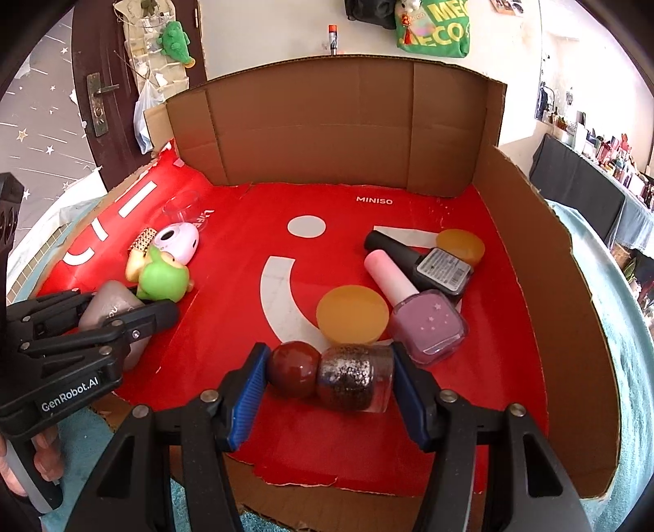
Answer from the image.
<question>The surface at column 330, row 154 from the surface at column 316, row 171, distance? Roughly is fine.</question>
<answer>25mm</answer>
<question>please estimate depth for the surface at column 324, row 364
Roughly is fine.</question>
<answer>102mm</answer>
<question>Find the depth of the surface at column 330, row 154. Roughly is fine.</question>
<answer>229mm</answer>
